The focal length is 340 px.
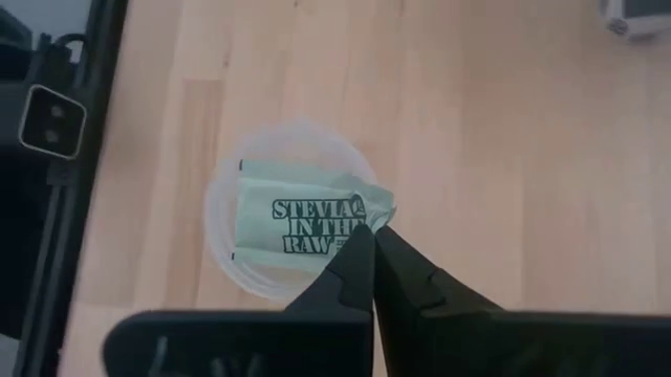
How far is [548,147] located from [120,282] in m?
0.34

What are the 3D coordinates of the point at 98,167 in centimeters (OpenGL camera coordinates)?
(-18.7, 1.7, -26.5)

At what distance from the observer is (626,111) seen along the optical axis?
0.840ft

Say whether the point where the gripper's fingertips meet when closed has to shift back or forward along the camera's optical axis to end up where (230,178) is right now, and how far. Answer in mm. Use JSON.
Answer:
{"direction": "forward", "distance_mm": 102}

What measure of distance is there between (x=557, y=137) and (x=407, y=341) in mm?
253

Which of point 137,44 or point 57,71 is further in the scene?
point 137,44

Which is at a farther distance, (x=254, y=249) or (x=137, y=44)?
(x=137, y=44)

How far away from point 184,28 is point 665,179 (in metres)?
0.39

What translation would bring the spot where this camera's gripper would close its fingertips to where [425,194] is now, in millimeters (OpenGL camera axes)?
(57, 14, -143)

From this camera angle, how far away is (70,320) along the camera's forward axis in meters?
0.25

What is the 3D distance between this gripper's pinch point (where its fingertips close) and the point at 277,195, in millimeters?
33

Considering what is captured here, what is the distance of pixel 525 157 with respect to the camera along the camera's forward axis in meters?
0.25

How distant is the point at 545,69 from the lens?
10.35 inches

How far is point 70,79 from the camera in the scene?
0.850ft

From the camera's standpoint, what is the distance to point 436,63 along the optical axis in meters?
0.27

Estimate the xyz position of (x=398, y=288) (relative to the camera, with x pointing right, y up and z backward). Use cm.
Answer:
(1.3, -2.1, -7.0)

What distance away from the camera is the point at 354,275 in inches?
2.78

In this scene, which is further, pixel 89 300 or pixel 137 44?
pixel 137 44

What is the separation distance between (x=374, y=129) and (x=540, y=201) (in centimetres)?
13.4

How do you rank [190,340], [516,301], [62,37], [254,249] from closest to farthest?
1. [190,340]
2. [254,249]
3. [516,301]
4. [62,37]

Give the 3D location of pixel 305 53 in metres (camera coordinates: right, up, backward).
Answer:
(-0.023, 0.108, -0.272)

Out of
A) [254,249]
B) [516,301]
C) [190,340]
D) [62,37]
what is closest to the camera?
[190,340]

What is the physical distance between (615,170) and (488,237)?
110 mm

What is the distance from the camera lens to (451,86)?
26.4cm

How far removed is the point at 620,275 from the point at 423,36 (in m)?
0.23

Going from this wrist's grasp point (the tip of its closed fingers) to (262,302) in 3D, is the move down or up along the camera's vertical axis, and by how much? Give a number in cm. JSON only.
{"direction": "down", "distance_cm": 6.4}

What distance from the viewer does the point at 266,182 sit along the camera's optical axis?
0.11m
